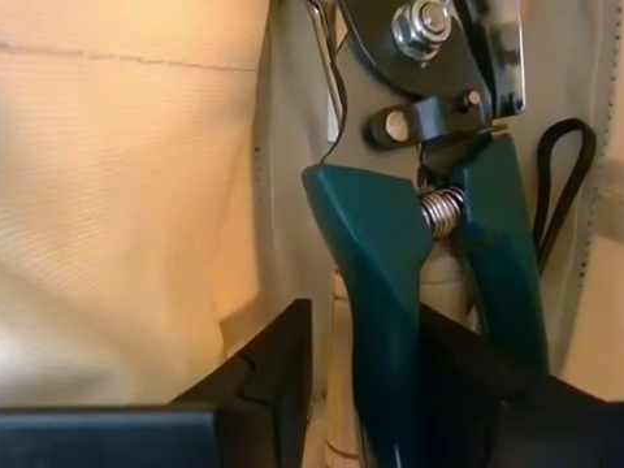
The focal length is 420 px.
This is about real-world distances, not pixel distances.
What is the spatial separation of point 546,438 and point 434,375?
3.2cm

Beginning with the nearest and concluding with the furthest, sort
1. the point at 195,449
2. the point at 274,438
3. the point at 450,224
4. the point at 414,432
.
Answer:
the point at 195,449
the point at 274,438
the point at 414,432
the point at 450,224

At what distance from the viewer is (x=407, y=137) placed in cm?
10.4

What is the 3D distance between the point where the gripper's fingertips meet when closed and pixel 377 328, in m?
0.023

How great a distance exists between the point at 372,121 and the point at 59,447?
3.54 inches

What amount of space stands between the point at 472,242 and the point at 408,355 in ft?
0.128

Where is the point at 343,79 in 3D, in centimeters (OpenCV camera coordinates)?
(0.8, -3.8, 10.3)

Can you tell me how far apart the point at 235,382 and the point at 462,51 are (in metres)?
0.097

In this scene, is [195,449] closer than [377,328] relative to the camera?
Yes

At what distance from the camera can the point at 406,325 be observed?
86mm

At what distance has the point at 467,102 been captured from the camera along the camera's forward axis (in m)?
0.108

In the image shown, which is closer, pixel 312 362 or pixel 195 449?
pixel 195 449

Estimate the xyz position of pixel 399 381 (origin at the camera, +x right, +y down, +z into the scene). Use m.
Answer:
(0.018, 0.030, 0.085)

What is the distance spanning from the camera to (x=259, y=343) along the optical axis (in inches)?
3.07

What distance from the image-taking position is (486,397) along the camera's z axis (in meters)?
0.061

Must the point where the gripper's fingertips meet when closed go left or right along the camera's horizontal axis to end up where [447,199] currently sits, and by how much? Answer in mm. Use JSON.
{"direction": "right", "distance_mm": 24}

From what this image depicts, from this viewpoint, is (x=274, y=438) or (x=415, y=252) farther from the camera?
(x=415, y=252)

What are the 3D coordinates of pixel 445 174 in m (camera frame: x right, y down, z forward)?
(0.034, -0.015, 0.109)

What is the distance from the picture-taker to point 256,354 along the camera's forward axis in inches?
2.89

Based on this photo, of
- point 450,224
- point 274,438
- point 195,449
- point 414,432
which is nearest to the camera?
point 195,449

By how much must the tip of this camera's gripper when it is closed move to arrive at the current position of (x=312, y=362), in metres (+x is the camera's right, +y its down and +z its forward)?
(-0.009, 0.009, -0.013)

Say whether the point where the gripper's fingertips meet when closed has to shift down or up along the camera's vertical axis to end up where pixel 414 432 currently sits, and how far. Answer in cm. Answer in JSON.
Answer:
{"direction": "down", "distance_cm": 2.0}

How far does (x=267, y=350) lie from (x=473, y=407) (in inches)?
1.38

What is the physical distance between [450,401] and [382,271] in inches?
1.07

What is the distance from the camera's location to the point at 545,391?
6.0cm

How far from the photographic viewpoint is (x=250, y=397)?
5.9 centimetres

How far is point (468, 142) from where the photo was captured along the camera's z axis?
4.35 inches
